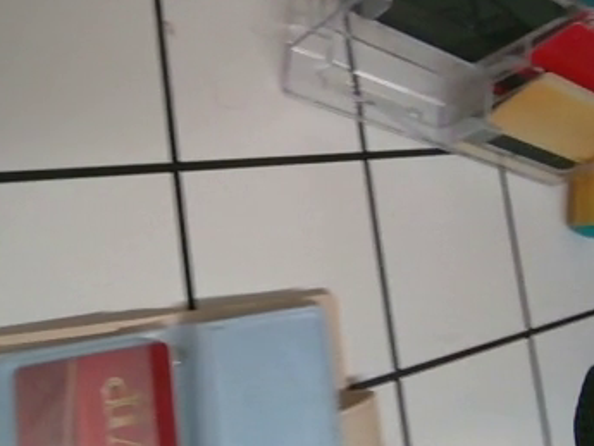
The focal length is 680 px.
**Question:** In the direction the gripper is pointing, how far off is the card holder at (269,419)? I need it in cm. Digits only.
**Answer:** 11.2

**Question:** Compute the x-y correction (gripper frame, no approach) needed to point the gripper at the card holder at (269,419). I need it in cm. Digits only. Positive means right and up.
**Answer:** 0.9, -13.1

